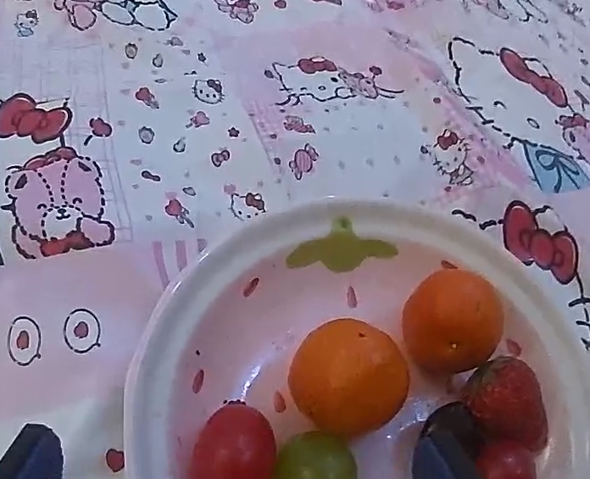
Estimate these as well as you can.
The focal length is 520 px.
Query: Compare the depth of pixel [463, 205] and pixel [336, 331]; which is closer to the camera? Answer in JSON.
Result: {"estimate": "pixel [336, 331]"}
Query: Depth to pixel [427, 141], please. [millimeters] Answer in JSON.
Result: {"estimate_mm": 275}
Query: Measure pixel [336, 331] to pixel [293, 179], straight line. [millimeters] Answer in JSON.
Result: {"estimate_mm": 88}
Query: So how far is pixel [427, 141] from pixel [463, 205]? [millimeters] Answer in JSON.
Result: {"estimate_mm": 45}
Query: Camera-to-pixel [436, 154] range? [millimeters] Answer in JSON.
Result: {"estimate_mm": 269}
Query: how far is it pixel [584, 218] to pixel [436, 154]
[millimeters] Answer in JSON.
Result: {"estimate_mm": 95}
